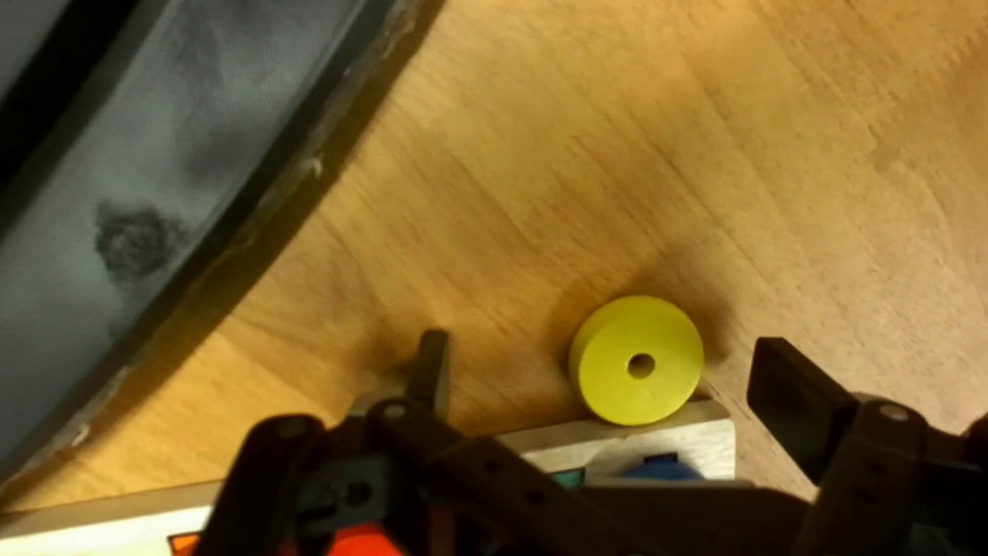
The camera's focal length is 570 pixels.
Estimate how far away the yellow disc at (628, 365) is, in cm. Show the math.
Real size ≈ 3.7 cm
Edges: (581, 396), (692, 323)
Size in pixels = √((692 − 581)² + (396 − 323)²) = 133 px
Depth = focal length × real size / size in pixels = 570 × 3.7 / 133 = 15.9 cm
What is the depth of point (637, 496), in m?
0.093
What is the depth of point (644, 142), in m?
0.148
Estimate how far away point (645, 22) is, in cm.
13.9
